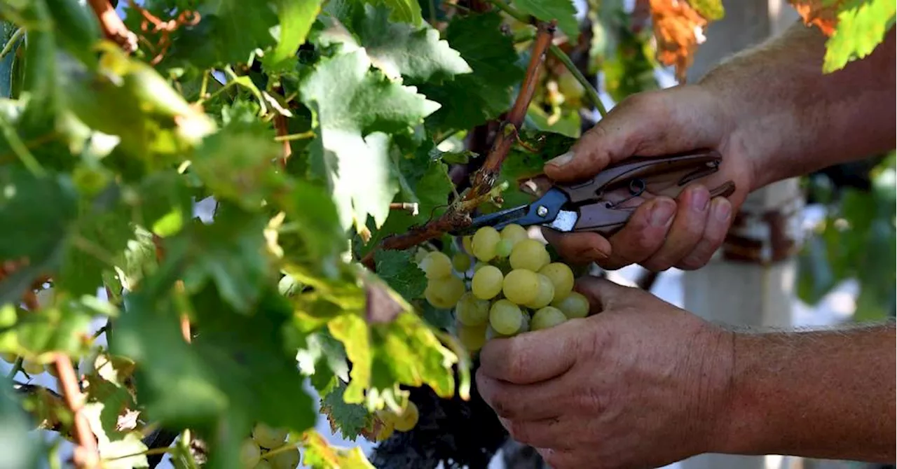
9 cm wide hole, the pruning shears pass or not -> Yes.
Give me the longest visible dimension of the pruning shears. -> 20.4 cm.
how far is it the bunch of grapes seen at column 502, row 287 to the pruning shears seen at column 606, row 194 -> 16.2 cm.
